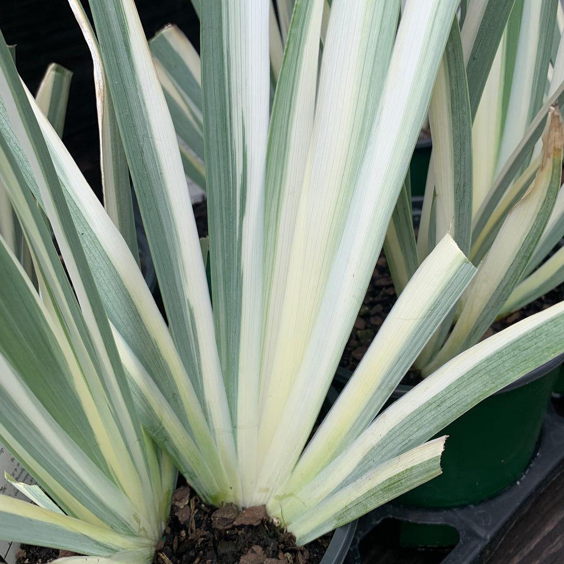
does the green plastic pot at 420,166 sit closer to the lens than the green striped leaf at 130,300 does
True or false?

false

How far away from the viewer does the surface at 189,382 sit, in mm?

approximately 495 millimetres

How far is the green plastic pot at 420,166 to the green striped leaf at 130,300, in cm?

approximately 41 centimetres

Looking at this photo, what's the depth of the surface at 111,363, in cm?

approximately 46 centimetres

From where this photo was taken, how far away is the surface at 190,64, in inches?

approximately 26 inches

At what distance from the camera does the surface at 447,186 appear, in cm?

approximately 52 centimetres

